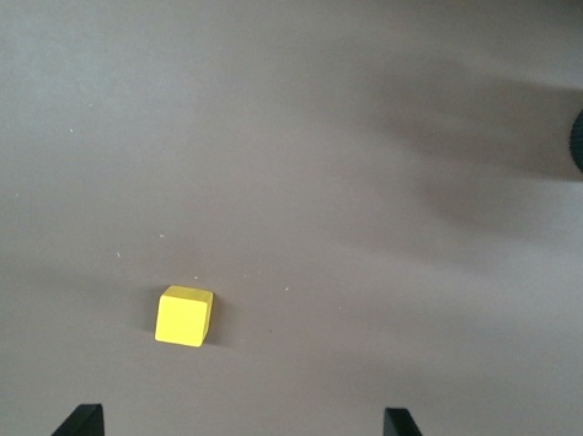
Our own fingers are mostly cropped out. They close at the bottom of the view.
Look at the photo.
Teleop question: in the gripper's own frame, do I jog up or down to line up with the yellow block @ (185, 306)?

Down.

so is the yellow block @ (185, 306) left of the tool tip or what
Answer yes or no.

Yes.

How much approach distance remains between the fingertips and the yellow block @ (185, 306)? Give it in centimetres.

Roughly 32.8 centimeters.

